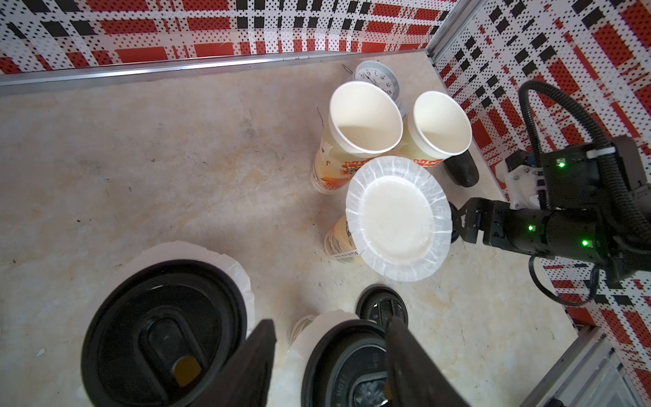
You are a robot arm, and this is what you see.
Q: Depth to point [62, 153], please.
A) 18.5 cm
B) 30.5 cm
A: B
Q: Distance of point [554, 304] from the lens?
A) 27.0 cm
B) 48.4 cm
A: B
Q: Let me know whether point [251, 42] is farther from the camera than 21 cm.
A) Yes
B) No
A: A
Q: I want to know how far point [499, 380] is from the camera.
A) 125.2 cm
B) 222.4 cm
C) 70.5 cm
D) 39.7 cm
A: D
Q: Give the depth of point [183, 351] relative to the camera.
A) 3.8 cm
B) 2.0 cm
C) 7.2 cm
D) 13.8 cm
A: D
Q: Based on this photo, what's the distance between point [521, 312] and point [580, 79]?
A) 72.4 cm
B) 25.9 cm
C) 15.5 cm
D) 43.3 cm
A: D
